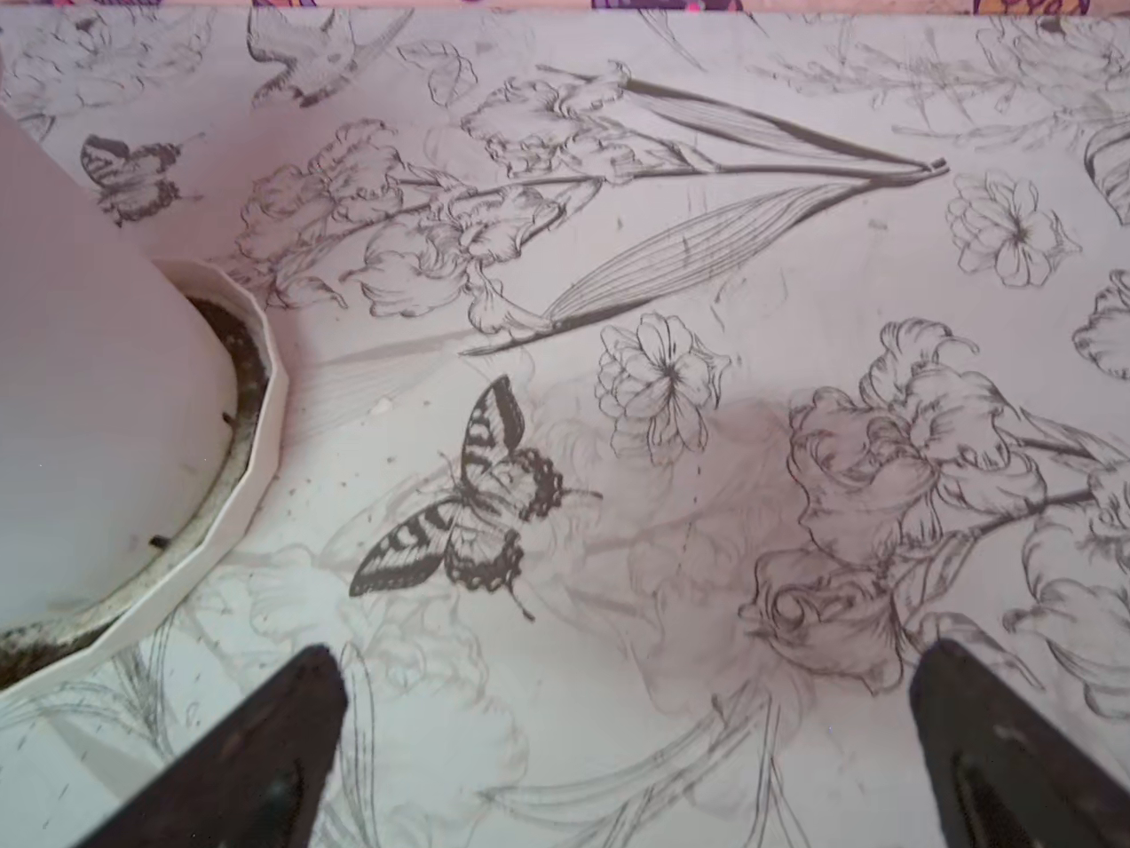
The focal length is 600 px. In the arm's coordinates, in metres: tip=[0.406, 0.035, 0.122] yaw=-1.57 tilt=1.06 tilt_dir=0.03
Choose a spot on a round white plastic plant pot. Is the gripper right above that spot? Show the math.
Round white plastic plant pot: at (12, 381)
Where the gripper would land: (649, 728)
Error right in the picture ~ -0.159 m
Error up in the picture ~ 0.064 m
Picture right, in the arm's axes = (cos(yaw), sin(yaw)) = (cos(-1.57), sin(-1.57)) = (0.001, -1.000)
Picture up, in the arm's axes = (-sin(yaw), cos(yaw)) = (1.000, 0.001)
Move = error right * picture right + error up * picture up = -0.159 * (0.001, -1.000) + 0.064 * (1.000, 0.001) = (0.064, 0.159) m
Target = tip + move = (0.406, 0.035) + (0.064, 0.159) = (0.470, 0.194) m
Distance to move = sqrt(0.064**2 + 0.159**2) = 0.171 m
Lined up (within 0.02 m)? 0.171 >= 0.02, so no
